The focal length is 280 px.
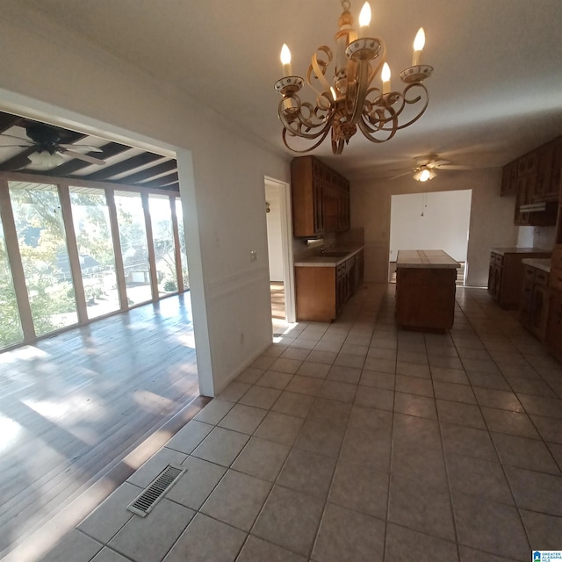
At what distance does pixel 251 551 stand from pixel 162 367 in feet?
7.20

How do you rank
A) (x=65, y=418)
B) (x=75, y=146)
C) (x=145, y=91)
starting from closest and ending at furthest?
1. (x=145, y=91)
2. (x=65, y=418)
3. (x=75, y=146)

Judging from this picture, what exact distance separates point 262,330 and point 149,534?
218 cm

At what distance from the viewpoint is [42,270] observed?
167 inches

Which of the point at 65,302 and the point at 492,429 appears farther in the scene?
the point at 65,302

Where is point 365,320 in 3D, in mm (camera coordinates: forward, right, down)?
(4309, 1282, 604)

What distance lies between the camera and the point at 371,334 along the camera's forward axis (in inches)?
149

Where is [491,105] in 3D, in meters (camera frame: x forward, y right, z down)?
(2.55, 1.88, -1.57)

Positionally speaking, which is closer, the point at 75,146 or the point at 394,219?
the point at 75,146

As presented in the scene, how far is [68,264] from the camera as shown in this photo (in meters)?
4.60

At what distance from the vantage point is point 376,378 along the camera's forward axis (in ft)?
8.86

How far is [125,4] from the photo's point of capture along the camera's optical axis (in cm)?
129

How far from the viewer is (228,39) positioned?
1.54 m

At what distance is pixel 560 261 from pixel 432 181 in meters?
3.53

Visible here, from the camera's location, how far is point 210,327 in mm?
2480

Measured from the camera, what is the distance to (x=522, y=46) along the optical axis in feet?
5.52

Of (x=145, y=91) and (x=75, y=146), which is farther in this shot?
(x=75, y=146)

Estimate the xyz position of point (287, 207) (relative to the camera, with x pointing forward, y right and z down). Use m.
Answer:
(4.14, 0.10, -1.07)

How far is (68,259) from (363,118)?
16.5ft

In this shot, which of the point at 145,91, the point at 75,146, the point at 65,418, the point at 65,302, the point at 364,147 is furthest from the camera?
the point at 65,302

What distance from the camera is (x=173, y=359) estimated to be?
331 centimetres

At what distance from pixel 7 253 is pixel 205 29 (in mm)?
4140

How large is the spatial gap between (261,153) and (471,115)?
216cm
